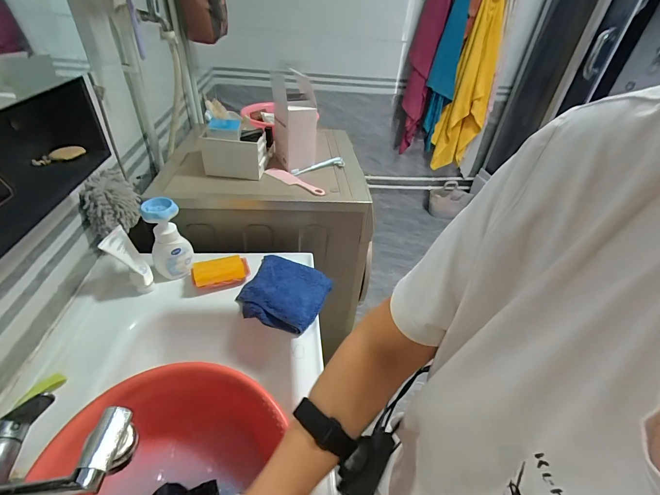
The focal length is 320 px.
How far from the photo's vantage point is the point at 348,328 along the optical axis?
1.26 m

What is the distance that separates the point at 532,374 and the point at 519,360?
0.037ft

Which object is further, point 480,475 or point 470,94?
point 470,94

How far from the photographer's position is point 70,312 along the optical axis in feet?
2.08

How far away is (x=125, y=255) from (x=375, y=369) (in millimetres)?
575

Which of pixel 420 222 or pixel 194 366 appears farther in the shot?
pixel 420 222

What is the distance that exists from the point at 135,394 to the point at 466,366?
493 millimetres

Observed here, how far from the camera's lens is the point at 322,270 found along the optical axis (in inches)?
43.11

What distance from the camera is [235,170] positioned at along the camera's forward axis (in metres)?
0.92

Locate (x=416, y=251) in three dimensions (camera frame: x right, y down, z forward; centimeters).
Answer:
(58.1, 2.8, 212.9)

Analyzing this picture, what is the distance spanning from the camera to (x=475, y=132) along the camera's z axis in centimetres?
217.7

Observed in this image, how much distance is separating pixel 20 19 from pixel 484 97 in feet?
8.51

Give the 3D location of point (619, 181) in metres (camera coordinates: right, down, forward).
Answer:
(0.159, -0.036, 0.174)

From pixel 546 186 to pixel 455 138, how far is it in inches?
92.26

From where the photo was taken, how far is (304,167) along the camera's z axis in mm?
1018

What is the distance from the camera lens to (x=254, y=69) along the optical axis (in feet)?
5.60

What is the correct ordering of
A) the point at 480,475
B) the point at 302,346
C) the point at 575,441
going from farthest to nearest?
the point at 302,346 → the point at 480,475 → the point at 575,441

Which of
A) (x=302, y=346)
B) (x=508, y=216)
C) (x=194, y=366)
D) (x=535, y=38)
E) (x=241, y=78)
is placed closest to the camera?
(x=508, y=216)

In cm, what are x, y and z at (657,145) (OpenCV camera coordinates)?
(17.1, -5.3, 16.5)

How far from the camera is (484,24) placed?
1878mm

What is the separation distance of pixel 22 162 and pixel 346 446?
0.64m

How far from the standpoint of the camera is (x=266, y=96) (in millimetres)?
1977

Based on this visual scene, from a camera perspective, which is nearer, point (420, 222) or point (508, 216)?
point (508, 216)
